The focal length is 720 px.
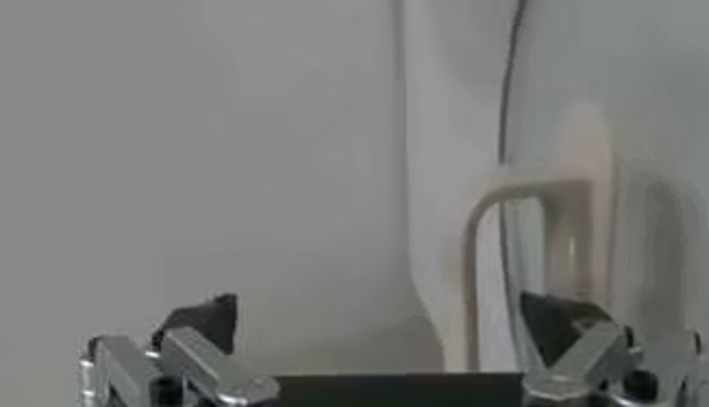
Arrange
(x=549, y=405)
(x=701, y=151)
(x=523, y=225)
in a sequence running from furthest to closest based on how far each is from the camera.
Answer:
(x=523, y=225) > (x=701, y=151) > (x=549, y=405)

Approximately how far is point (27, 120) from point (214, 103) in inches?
6.07

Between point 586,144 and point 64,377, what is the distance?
546mm

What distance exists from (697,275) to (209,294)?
1.640ft

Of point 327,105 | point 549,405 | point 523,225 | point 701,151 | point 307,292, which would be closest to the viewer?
point 549,405

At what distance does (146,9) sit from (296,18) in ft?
0.407

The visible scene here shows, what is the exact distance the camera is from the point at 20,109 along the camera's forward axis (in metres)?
0.580

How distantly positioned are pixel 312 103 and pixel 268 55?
0.057 m

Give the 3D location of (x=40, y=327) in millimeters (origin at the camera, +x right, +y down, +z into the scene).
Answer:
(-281, 110, 644)

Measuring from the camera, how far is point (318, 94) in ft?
2.053

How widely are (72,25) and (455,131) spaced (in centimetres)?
32.2

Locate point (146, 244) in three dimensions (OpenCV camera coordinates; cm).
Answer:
(-18.5, 3.6, 63.8)

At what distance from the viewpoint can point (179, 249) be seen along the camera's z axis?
25.41 inches

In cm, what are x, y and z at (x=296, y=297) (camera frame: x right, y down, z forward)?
(-5.5, 8.7, 68.4)

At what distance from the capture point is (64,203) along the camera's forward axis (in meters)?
0.612

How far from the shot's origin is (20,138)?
0.587 metres

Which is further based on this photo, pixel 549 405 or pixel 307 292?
pixel 307 292

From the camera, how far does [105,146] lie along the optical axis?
23.74 inches

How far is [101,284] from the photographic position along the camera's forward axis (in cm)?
64.2

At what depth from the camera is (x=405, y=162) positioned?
2.162 ft

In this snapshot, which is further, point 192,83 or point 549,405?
point 192,83

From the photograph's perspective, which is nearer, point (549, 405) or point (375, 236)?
point (549, 405)

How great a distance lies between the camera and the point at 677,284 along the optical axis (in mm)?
244
